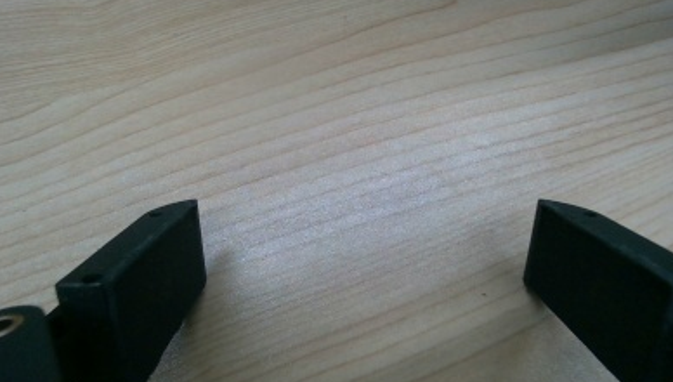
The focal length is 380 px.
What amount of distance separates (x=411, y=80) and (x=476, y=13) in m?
0.066

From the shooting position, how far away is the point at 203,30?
0.195 metres

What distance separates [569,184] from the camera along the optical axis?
0.504ft

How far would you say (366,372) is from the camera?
0.117 meters

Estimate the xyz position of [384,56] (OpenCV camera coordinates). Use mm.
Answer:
(24, -67, 188)

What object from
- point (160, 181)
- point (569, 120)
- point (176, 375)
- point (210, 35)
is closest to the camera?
point (176, 375)

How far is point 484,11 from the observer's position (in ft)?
0.684

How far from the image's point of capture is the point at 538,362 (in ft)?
0.395

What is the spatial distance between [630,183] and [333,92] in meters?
0.129

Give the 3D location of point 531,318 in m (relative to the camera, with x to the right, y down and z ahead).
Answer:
(0.066, 0.043, 0.127)

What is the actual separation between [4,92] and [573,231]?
0.231 meters

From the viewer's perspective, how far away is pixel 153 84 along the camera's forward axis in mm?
175

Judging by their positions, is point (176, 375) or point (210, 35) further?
point (210, 35)

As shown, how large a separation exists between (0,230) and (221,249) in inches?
3.33

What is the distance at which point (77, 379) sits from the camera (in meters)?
0.063

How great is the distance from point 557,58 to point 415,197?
11.3 centimetres

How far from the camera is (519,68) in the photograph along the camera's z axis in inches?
7.34

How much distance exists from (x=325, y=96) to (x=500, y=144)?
0.080m

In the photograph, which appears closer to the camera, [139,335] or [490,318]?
[139,335]

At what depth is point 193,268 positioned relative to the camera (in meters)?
0.094

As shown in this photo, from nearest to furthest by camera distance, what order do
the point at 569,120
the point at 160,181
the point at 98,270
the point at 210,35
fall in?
the point at 98,270
the point at 160,181
the point at 569,120
the point at 210,35

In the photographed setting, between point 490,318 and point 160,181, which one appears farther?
point 160,181

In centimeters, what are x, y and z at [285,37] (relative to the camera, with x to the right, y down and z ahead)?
(-2.6, -7.9, 19.3)
